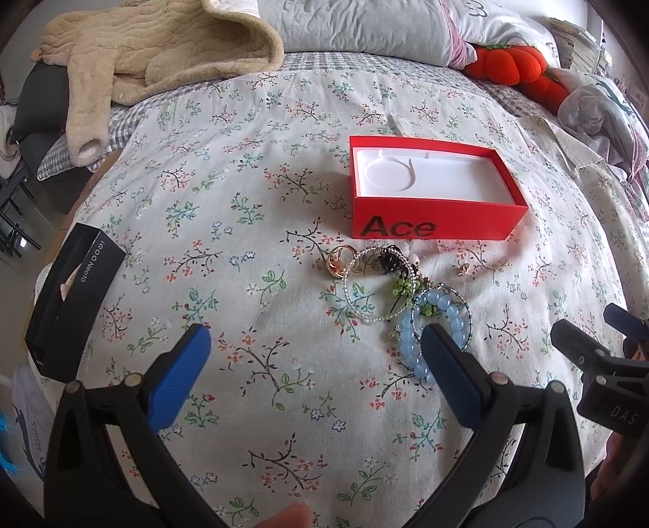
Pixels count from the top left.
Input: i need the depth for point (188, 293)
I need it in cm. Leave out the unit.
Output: 20.3
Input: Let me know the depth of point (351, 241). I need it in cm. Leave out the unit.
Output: 23.3
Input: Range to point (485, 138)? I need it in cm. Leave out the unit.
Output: 34.5
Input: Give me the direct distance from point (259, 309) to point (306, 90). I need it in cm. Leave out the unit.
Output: 39.1
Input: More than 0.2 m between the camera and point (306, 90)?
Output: Yes.
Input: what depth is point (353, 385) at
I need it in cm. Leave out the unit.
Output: 16.1
